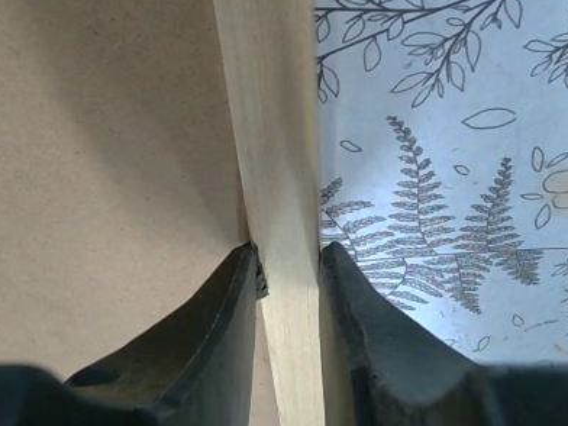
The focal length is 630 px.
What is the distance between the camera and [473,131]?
131mm

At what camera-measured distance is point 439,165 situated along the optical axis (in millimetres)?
139

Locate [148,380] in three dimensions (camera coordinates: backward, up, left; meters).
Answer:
(-0.072, -0.019, 0.015)

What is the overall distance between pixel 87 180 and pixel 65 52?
3.4cm

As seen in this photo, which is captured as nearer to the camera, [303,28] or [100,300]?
[303,28]

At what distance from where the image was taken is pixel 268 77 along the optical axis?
0.389 ft

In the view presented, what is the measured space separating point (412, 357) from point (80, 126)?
0.08 m

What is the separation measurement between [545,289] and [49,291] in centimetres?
13.4

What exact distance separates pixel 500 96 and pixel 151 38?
0.225 ft

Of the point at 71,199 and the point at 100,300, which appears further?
the point at 100,300

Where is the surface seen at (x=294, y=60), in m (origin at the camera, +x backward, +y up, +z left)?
(-0.118, 0.029, -0.002)

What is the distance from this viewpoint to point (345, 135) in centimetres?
13.5

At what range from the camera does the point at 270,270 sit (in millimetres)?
160

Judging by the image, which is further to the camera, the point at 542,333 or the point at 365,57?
the point at 542,333

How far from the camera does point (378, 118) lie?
131 millimetres

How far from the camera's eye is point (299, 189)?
14.3 cm

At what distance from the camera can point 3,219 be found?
0.15 meters
